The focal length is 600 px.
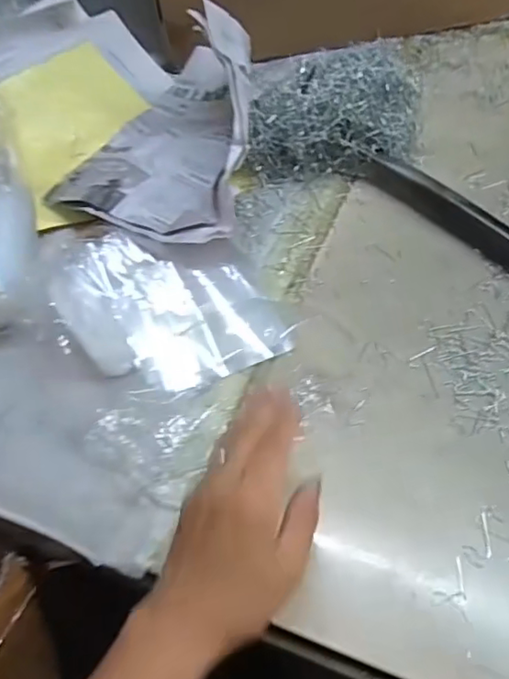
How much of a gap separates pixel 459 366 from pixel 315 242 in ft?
0.605

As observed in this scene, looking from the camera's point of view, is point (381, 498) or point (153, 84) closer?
point (381, 498)

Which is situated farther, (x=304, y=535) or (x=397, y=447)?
(x=397, y=447)

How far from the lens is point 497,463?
41.7 centimetres

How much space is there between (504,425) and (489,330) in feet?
0.297

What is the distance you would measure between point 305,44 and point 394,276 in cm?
40.6

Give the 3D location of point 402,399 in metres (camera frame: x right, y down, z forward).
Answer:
(0.112, 0.045, 0.454)

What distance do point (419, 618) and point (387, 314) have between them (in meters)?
0.241

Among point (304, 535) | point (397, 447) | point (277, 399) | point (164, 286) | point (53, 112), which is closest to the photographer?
point (304, 535)

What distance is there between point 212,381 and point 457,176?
35.6cm

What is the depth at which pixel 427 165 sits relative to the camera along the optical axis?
0.639 meters

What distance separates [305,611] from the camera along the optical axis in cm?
36.4

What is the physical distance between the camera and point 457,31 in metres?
0.814

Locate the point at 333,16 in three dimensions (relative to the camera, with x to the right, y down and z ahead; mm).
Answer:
(100, -410, 763)

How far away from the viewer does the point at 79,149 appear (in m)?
0.636

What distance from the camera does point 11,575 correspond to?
1.359 ft

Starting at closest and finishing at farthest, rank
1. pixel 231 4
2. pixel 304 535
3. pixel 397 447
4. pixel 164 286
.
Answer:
pixel 304 535 → pixel 397 447 → pixel 164 286 → pixel 231 4

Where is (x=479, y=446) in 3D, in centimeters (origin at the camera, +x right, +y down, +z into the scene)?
(16.1, 7.7, 42.6)

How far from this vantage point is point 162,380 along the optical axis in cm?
47.0

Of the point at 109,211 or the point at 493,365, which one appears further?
the point at 109,211

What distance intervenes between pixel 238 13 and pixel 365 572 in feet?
2.172

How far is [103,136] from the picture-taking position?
2.136 feet

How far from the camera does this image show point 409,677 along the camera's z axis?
13.44 inches
